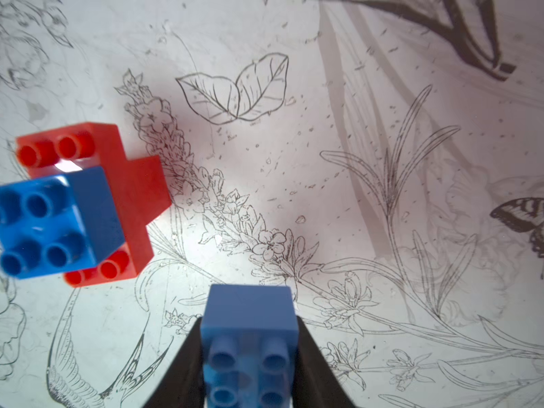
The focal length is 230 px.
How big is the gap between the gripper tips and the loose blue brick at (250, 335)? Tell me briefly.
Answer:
24 millimetres away.
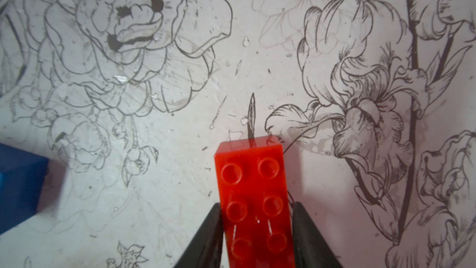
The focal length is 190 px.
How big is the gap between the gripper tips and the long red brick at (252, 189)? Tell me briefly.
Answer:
21 millimetres away.
